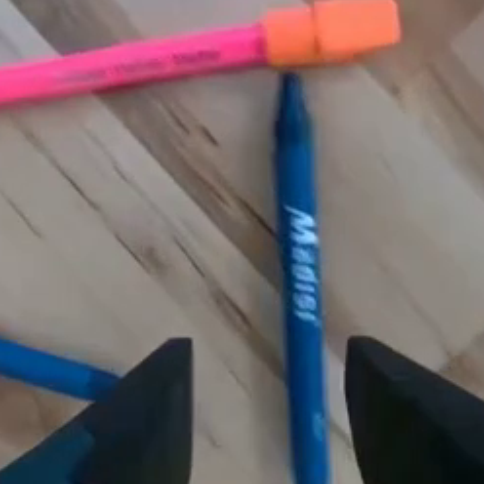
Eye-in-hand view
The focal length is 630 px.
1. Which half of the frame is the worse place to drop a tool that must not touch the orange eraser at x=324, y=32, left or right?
Right.
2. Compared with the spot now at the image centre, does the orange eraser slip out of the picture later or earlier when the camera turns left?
Earlier.
